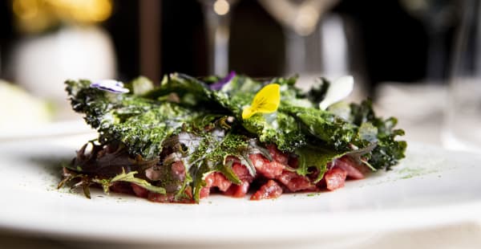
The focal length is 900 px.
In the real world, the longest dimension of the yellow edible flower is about 2 centimetres.
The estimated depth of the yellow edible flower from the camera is 35 centimetres.
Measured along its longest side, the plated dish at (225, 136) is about 12 centimetres.
